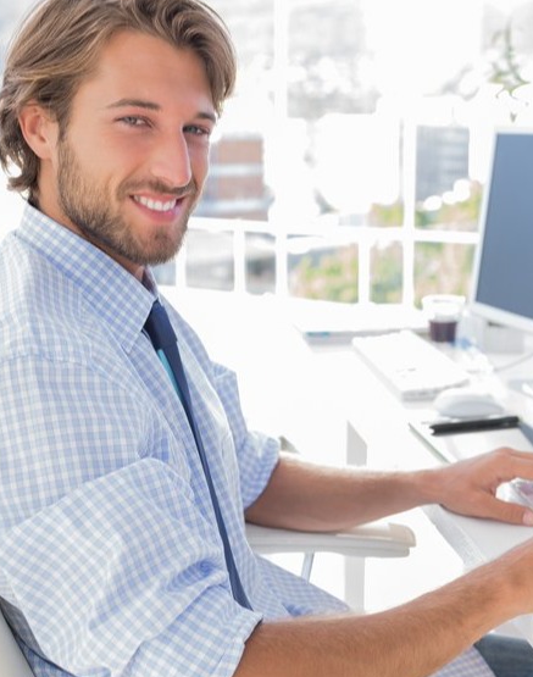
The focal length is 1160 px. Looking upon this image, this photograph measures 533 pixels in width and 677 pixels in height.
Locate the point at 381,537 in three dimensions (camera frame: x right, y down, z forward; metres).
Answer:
(0.15, 0.27, 1.55)

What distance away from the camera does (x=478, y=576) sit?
114 centimetres

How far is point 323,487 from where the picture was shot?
160 centimetres

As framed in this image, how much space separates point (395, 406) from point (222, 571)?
36.6 inches

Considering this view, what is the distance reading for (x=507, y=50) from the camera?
3.00 m

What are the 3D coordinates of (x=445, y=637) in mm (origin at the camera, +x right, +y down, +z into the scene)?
(167, 279, 1080)

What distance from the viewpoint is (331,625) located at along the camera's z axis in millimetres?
1060

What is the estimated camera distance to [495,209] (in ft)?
7.05

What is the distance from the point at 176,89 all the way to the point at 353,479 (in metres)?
0.60

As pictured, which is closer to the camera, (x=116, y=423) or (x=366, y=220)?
(x=116, y=423)

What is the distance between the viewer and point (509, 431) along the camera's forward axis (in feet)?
5.76

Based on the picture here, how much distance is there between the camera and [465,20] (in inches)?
243

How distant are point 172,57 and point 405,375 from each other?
872 mm

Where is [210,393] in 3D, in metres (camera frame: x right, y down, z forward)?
(-0.07, 0.07, 1.47)

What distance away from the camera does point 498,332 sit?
7.58 ft

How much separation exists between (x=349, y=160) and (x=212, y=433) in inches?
165

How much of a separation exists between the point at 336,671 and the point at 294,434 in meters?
2.50

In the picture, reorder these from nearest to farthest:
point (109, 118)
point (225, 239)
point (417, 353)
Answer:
1. point (109, 118)
2. point (417, 353)
3. point (225, 239)

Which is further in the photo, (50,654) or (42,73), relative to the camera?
(42,73)

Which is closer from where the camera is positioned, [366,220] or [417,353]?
[417,353]

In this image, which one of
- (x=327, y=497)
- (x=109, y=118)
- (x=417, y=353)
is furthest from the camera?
(x=417, y=353)

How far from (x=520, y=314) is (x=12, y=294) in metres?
1.19

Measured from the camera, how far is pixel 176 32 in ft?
4.44
